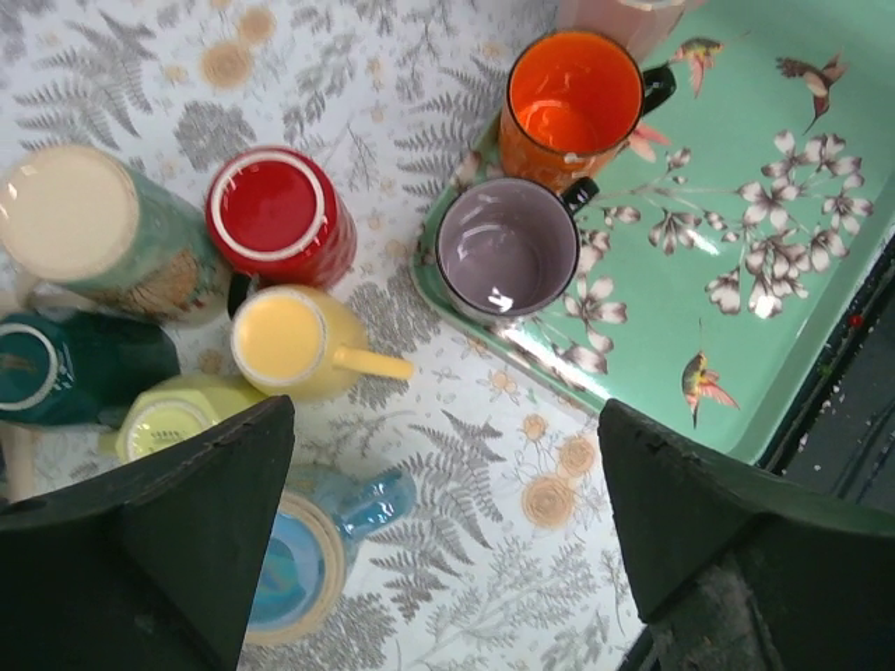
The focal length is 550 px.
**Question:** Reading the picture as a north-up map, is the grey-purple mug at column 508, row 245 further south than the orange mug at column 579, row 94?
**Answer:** yes

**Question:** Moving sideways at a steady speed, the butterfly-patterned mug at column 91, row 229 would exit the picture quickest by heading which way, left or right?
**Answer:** left

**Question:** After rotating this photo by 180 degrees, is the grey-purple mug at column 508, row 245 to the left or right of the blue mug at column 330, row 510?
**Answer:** left

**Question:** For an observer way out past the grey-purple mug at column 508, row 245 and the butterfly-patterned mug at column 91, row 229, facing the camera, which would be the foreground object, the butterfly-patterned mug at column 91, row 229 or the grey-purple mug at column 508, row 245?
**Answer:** the grey-purple mug

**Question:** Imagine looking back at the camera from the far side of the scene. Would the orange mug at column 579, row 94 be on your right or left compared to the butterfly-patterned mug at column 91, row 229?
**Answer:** left

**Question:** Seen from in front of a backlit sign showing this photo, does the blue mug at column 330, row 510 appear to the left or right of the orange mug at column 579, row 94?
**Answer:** left

